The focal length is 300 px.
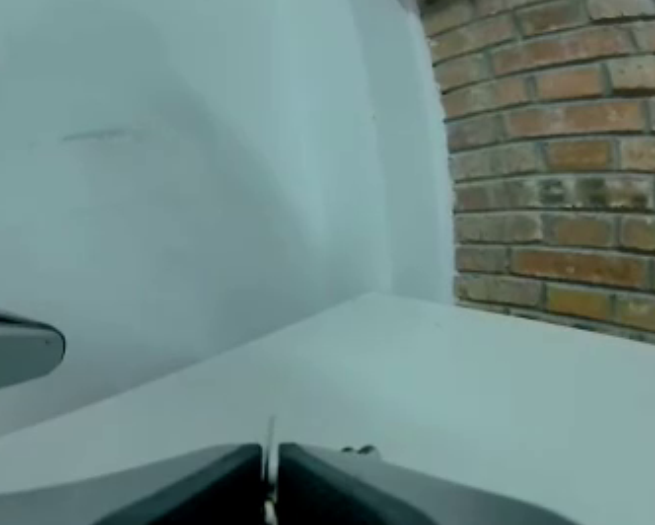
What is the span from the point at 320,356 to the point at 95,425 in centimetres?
25.4

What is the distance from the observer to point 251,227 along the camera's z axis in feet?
1.57

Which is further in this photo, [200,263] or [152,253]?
[200,263]

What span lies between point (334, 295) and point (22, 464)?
54.3 cm

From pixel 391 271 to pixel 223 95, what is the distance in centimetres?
39.7

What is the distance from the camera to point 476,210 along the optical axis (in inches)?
22.89

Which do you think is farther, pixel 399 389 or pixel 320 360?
pixel 320 360

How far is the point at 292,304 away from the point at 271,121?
1.094 feet

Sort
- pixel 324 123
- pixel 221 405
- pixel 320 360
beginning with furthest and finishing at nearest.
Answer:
1. pixel 324 123
2. pixel 320 360
3. pixel 221 405

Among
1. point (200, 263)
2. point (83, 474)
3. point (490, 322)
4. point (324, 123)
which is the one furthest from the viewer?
point (324, 123)

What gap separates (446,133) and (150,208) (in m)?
0.56

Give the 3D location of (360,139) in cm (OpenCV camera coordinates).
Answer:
(5.7, -20.1, 48.3)

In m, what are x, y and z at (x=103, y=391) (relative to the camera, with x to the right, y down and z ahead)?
(-0.306, 0.178, 0.313)

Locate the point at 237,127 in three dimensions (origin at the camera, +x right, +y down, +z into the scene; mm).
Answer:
(-139, -225, 457)

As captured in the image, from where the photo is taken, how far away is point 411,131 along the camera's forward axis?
0.53 m

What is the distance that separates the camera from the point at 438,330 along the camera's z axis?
36.1 cm

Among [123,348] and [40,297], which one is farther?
[123,348]

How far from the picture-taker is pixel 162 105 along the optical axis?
371mm

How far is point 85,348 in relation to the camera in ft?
0.99

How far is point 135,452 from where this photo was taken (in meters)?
0.18

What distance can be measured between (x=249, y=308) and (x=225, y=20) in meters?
0.51

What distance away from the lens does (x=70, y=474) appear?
0.482 feet

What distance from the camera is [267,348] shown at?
0.36m
